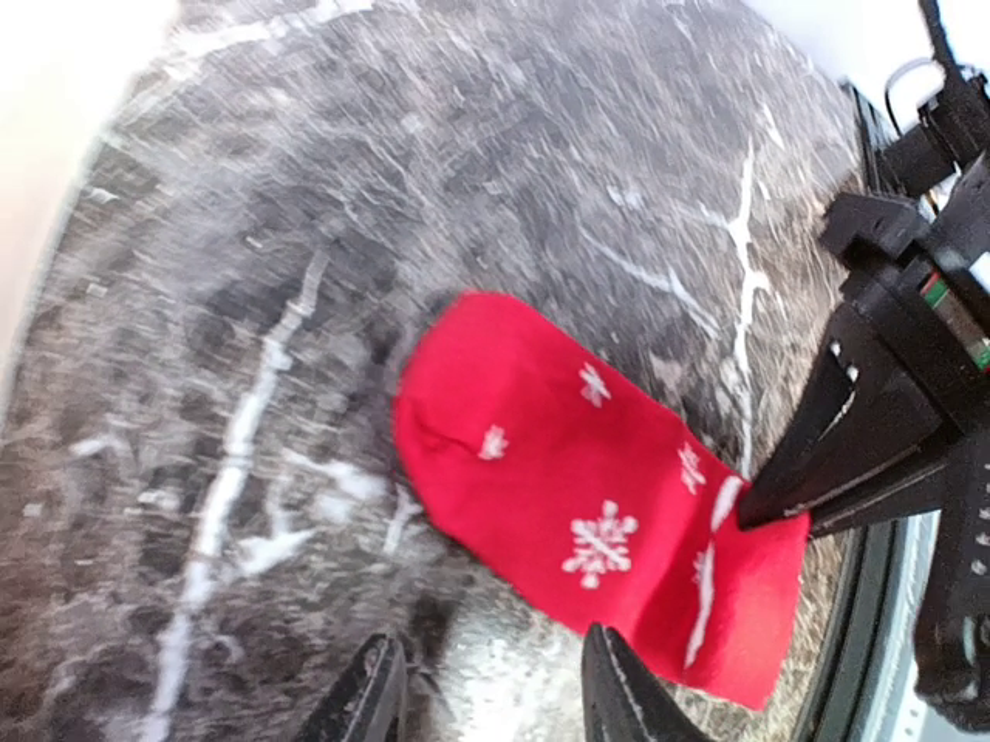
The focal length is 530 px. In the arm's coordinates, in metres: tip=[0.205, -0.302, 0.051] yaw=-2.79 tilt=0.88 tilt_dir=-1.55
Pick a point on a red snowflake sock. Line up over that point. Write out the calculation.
Red snowflake sock: pixel (579, 487)
Where the gripper would land: (433, 632)
Gap right in the image ≈ 0.041 m
Gap up in the image ≈ 0.040 m
Image right, in the arm's axes = (cos(yaw), sin(yaw)) = (cos(-2.79), sin(-2.79)) = (-0.939, -0.344)
Image up, in the arm's axes = (-sin(yaw), cos(yaw)) = (0.344, -0.939)
Move = gap right × image right + gap up × image up = 0.041 × (-0.939, -0.344) + 0.040 × (0.344, -0.939) = (-0.025, -0.052) m
Goal = tip + move = (0.205, -0.302) + (-0.025, -0.052) = (0.180, -0.354) m
Distance to move = √((-0.025)² + (-0.052)²) = 0.058 m
Lined up before moving (within 0.02 m)? 0.058 ≥ 0.02, so no
